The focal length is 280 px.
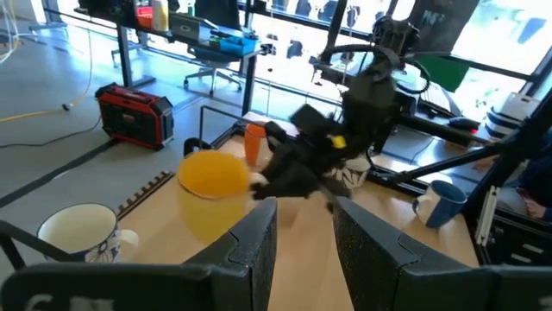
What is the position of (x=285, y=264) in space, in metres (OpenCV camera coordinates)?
(0.014, 0.204, 0.537)

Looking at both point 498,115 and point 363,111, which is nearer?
point 363,111

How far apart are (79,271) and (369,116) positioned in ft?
1.200

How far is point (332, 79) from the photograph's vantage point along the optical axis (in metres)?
1.261

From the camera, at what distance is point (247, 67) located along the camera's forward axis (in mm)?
2431

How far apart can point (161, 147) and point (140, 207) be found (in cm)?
169.9

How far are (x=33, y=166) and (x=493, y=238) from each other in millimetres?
2353

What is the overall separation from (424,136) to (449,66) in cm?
79.3

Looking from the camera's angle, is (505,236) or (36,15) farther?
(36,15)

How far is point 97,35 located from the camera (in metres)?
3.775

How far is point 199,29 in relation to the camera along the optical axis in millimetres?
2022

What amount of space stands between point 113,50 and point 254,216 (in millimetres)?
4207

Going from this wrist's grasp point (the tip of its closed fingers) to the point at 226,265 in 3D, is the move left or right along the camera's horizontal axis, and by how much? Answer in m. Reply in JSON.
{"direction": "left", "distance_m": 0.021}

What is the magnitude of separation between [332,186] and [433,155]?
2912 millimetres

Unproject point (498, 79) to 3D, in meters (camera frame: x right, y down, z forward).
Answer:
(2.388, -0.863, 3.005)

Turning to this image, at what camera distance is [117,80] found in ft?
9.684

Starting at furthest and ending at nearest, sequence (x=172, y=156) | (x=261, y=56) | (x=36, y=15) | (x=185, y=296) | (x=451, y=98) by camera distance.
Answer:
(x=36, y=15) > (x=261, y=56) > (x=172, y=156) > (x=451, y=98) > (x=185, y=296)

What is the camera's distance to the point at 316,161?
0.381 metres

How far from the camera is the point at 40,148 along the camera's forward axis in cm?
188.3

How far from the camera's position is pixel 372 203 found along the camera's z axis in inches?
29.30

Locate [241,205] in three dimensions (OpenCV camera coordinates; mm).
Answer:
(-43, 55, 331)

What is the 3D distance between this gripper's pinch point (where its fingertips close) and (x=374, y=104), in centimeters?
27.9

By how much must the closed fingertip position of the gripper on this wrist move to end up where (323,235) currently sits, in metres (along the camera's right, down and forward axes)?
(0.088, 0.151, 0.509)

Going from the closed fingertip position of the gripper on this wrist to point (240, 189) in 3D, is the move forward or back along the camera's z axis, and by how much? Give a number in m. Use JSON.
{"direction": "forward", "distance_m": 0.231}

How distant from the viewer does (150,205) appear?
1.754ft

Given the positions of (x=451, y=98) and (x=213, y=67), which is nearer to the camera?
(x=451, y=98)

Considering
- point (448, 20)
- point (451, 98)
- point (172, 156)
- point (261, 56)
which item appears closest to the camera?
point (448, 20)
